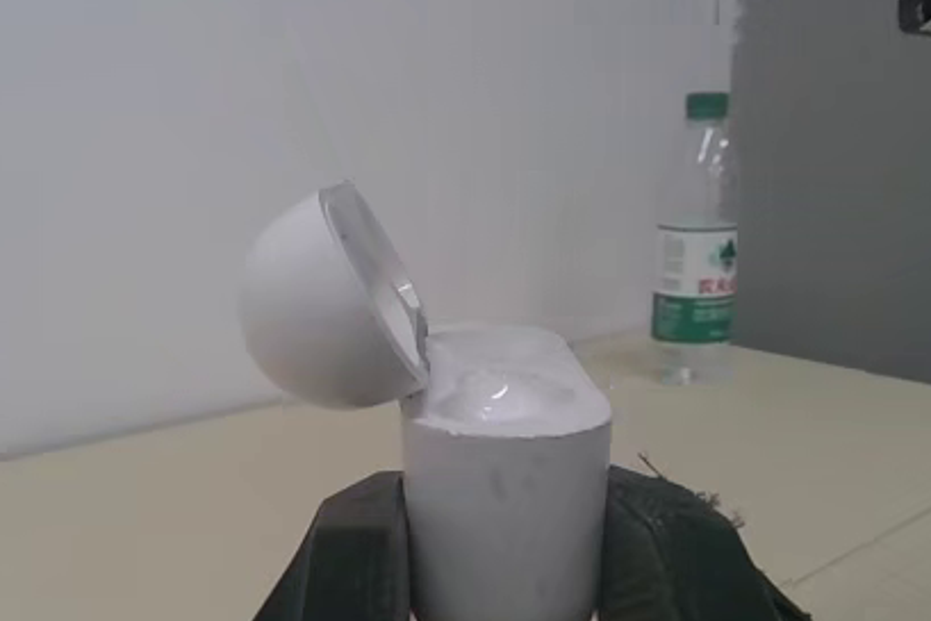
Question: Can I get the width of the lid at (333, 324)? Give it in mm. Number only.
Answer: 17

Question: Estimate how far from the lens the lid at (333, 324) is. Give it in mm. Number only.
Answer: 80

